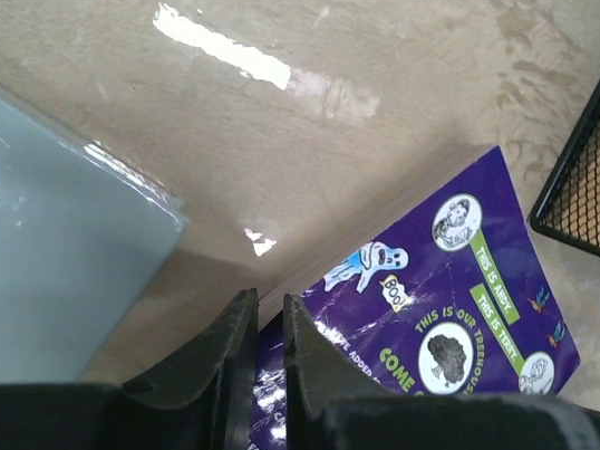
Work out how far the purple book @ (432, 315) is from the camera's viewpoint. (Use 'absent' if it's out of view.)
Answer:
Roughly 170 mm
